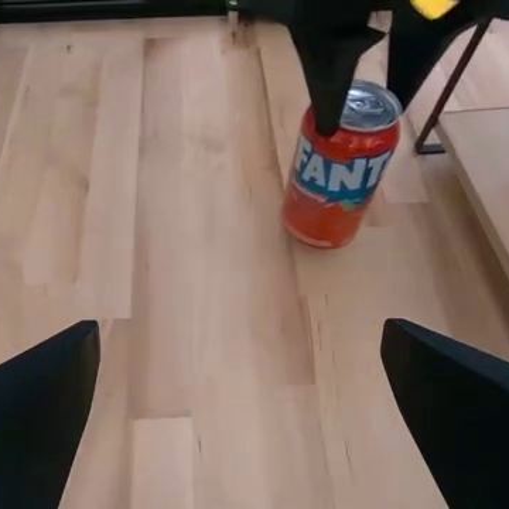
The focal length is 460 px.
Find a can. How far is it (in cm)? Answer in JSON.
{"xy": [340, 163], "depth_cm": 30.2}
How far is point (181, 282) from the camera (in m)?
0.385
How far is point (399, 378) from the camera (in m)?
0.099
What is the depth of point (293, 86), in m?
0.511
